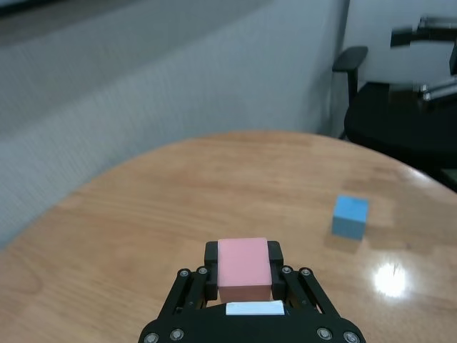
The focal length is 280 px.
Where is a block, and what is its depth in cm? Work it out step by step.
Location: (243, 261)
Edge pixels: (218, 271), (270, 269)
Apparent size = √((270 - 218)² + (271 - 269)²) = 52 px
True size ≈ 2.8 cm
Distance from the camera = focal length × true size / apparent size = 280 × 2.8 / 52 = 15.1 cm
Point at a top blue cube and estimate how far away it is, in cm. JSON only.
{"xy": [350, 207], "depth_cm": 28.2}
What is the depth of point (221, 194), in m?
0.376
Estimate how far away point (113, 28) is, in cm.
42.7
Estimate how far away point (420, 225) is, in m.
0.285
